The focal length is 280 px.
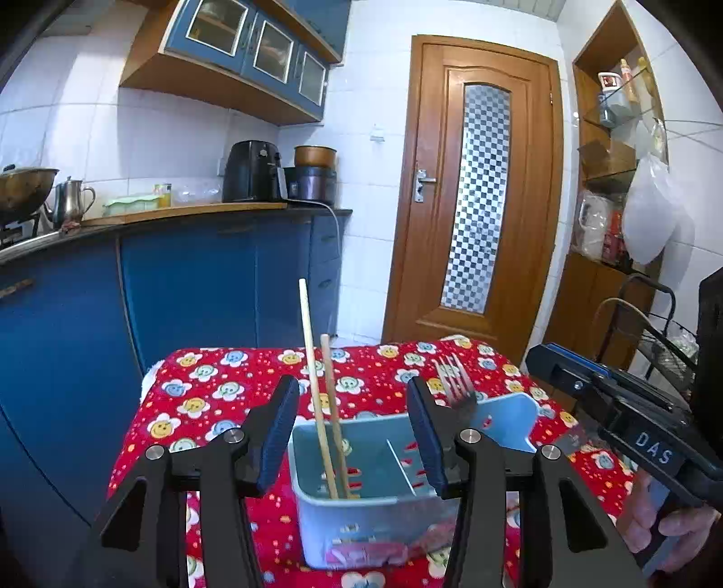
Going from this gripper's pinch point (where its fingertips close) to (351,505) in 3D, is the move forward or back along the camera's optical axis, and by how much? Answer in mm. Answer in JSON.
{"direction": "back", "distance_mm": 24}

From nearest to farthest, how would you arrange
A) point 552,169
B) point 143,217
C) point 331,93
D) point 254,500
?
1. point 254,500
2. point 143,217
3. point 552,169
4. point 331,93

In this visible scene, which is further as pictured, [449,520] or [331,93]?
[331,93]

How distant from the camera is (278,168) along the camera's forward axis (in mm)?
1024

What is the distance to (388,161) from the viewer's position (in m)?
1.34

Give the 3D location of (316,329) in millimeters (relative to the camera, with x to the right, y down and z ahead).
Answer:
(-206, 107, 1472)

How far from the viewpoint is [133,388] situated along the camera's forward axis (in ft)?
1.57

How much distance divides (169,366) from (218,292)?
0.43 m

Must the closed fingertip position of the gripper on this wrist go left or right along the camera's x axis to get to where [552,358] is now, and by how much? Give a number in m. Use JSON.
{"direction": "right", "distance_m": 0.109}

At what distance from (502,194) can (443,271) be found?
54.0cm

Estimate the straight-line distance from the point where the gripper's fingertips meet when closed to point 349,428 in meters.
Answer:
0.05

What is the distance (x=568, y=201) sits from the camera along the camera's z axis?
1068 millimetres

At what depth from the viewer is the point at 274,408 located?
0.09 metres

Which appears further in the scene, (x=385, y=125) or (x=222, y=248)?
(x=385, y=125)

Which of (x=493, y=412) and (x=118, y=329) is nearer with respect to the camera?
(x=493, y=412)

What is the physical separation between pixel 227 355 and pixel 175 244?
1.156 feet

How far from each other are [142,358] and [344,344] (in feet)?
4.26

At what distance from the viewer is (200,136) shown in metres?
0.95

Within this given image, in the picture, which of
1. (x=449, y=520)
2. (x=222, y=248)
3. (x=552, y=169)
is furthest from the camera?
(x=552, y=169)

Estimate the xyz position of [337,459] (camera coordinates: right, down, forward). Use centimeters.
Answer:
(-1.1, 9.4, 15.7)

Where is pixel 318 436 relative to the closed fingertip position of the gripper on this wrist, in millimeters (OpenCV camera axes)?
(-22, 41, 23)

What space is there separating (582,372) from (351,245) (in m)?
1.51

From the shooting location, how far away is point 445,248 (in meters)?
1.40

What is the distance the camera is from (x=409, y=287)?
5.013 feet

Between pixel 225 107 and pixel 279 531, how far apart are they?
5.095 ft

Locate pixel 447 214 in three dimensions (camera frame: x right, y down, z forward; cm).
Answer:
(47.7, -49.5, 134.2)

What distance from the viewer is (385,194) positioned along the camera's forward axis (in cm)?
140.8
